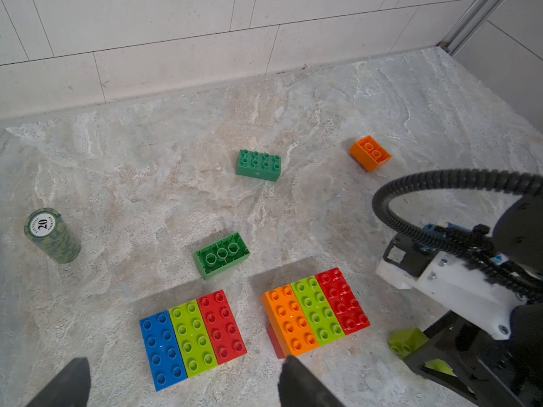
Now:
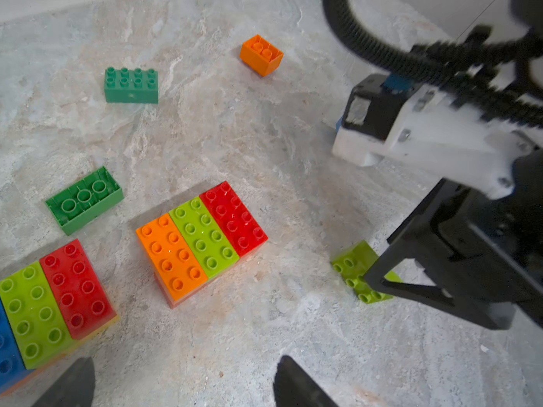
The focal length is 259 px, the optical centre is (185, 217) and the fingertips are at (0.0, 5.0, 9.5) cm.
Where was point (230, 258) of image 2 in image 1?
[338, 334]
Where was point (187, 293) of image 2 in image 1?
[302, 353]
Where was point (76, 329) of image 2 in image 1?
[223, 359]
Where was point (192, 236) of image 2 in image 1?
[308, 308]
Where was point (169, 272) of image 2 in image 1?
[291, 333]
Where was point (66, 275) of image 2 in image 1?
[216, 316]
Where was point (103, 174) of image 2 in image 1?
[237, 239]
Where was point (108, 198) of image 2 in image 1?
[239, 259]
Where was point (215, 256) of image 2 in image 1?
[326, 330]
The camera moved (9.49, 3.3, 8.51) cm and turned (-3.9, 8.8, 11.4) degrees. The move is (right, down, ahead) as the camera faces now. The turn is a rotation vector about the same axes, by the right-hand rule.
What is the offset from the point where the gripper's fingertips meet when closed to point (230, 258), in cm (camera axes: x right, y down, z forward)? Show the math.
In image 1: (338, 334)
Lens distortion: small
Corrected for the turn = (338, 334) rotated by (3.9, -8.8, -11.4) degrees = (302, 280)
Disparity in x = 302 - 230 = 72 px
Pixels from centre = 302 - 185 = 117 px
Depth = (focal length · move right - pixels from centre · move ahead) / disparity = (259 · 9.49 - 117 · 8.51) / 72 = (2457.91 - 995.67) / 72 = 1462.24 / 72 = 20.3 cm
Right of the camera ≈ 3.6 cm
Down from the camera ≈ 3.0 cm
From the fingertips = (right, down, depth) - fingertips = (3.6, 3.0, 20.3) - (0.0, 5.0, 9.5) = (3.6, -2.0, 10.8) cm
Between the fingers? no
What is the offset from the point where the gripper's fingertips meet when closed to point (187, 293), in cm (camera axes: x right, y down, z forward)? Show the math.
In image 1: (302, 353)
Lens distortion: small
Corrected for the turn = (302, 353) rotated by (3.9, -8.8, -11.4) degrees = (275, 305)
Disparity in x = 275 - 187 = 88 px
Pixels from centre = 275 - 185 = 90 px
Depth = (focal length · move right - pixels from centre · move ahead) / disparity = (259 · 9.49 - 90 · 8.51) / 88 = (2457.91 - 765.9) / 88 = 1692.01 / 88 = 19.2 cm
Right of the camera ≈ 0.1 cm
Down from the camera ≈ 5.2 cm
From the fingertips = (right, down, depth) - fingertips = (0.1, 5.2, 19.2) - (0.0, 5.0, 9.5) = (0.1, 0.2, 9.7) cm
Between the fingers? no
